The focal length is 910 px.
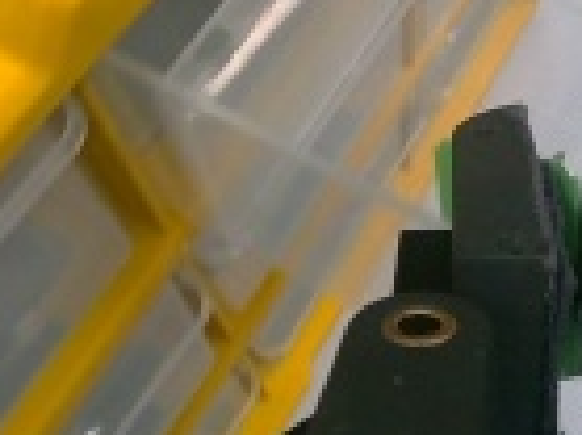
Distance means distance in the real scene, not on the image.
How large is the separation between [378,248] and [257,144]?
0.031 metres

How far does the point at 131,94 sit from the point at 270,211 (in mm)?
34

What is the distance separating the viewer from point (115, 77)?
0.155 m

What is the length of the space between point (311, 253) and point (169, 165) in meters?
0.032

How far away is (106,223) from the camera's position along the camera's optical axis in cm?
20.5

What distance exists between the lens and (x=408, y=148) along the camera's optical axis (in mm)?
368

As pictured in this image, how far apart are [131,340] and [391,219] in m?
0.107

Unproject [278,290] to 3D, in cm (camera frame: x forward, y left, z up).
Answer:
(32.5, 0.3, -2.5)

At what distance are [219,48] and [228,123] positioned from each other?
0.079 ft

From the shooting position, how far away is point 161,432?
29.9 centimetres

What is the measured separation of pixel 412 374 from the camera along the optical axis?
0.068 metres

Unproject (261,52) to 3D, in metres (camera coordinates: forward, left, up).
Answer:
(0.182, 0.005, 0.033)

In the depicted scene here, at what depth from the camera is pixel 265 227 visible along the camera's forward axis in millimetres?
183

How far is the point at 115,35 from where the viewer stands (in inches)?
5.73

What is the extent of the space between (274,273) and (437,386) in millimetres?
254

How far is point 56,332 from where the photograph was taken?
8.30 inches

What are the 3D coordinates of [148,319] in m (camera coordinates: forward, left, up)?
(0.239, 0.033, -0.025)

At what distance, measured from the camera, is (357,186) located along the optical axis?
14.1 centimetres
